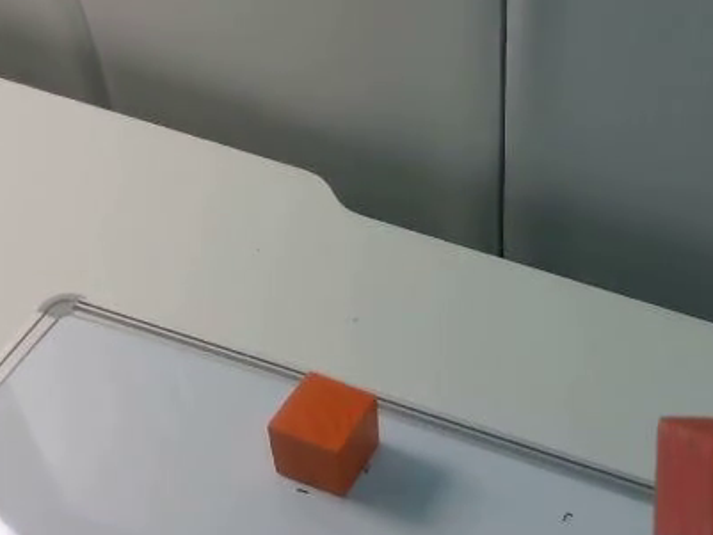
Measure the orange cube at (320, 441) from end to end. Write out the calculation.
Actual span ~ 6.7 cm
Endpoints: (306, 482), (342, 382)
Apparent span = sqrt((342 - 306)**2 + (482 - 382)**2) = 106 px
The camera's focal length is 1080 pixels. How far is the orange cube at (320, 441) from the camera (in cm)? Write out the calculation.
Distance from the camera = focal length * actual span / apparent span = 1080 * 6.7 / 106 = 68.3 cm
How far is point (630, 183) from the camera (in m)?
0.809
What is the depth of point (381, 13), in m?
0.784
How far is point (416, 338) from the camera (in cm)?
78.2
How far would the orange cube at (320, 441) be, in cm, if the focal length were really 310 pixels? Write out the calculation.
Distance from the camera = focal length * actual span / apparent span = 310 * 6.7 / 106 = 19.6 cm
